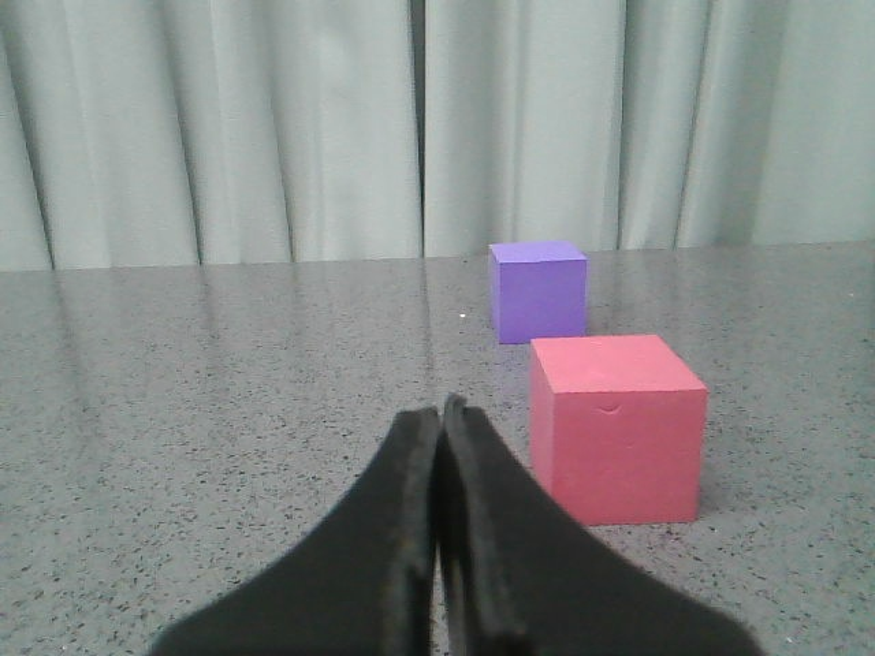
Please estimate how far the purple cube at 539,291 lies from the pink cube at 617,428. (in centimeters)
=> 20.7
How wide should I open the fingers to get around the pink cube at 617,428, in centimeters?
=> 7.7
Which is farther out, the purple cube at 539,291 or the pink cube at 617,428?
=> purple cube
